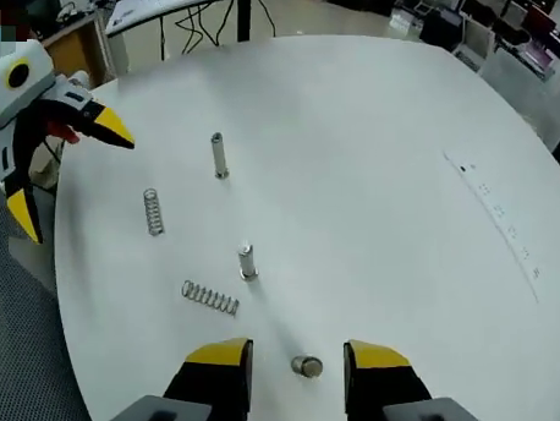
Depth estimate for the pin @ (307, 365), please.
approximately 14.8 cm
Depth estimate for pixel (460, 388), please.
approximately 17.5 cm
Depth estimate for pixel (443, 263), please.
approximately 25.3 cm
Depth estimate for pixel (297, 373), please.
approximately 19.0 cm
